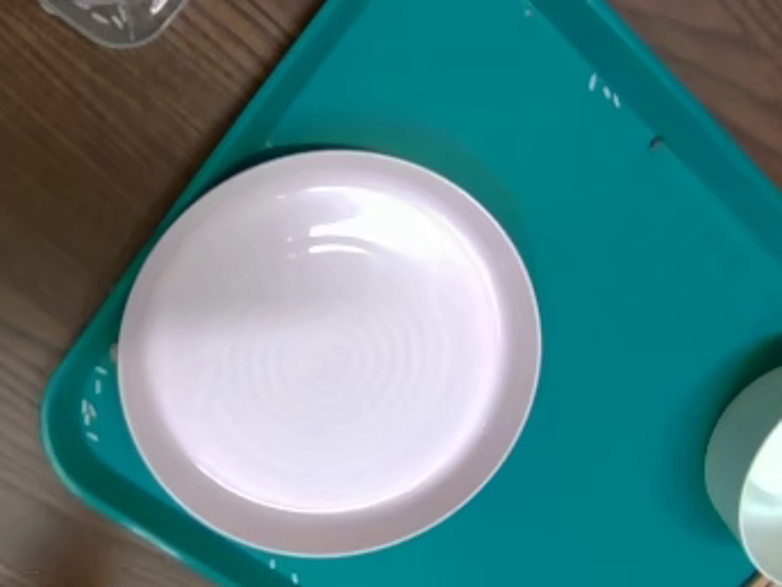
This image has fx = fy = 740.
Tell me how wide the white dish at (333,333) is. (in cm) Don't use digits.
Nineteen centimetres.
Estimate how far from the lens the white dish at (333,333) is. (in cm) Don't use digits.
Thirty-four centimetres.
